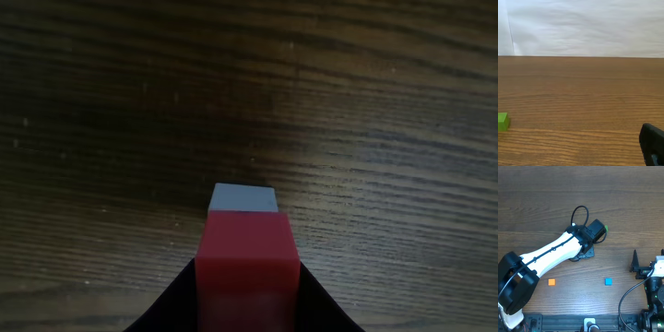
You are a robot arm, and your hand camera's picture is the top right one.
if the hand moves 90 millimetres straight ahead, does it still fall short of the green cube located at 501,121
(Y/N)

Y

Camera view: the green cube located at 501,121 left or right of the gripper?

left

